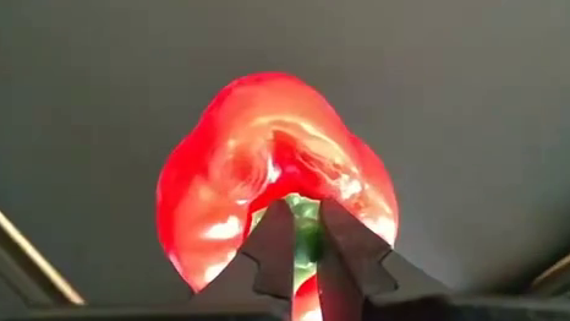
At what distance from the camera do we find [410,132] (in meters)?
0.22

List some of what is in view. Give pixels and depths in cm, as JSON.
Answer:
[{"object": "red pepper", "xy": [273, 179], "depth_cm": 10.5}]

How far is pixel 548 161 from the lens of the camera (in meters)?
0.22

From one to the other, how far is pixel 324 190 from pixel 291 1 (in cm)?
13.7

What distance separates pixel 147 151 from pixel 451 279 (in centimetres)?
19.7

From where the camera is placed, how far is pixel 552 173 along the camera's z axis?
0.740ft

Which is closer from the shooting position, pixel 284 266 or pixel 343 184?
pixel 284 266

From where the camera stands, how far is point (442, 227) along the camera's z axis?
0.24 metres

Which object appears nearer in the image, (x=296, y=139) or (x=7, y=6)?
(x=296, y=139)

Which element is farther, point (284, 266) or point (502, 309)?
point (284, 266)

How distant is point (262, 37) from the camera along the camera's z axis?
0.21 m

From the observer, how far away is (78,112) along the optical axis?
22.7 centimetres

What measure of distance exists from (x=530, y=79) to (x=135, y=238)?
243mm

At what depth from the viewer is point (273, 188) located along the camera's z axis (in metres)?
0.10

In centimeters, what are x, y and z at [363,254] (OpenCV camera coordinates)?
(1.4, 1.7, 7.2)

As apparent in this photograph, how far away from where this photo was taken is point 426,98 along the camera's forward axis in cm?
21.8

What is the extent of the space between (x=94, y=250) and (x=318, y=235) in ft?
0.68

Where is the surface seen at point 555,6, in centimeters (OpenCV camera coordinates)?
(13.6, -7.7, 20.3)
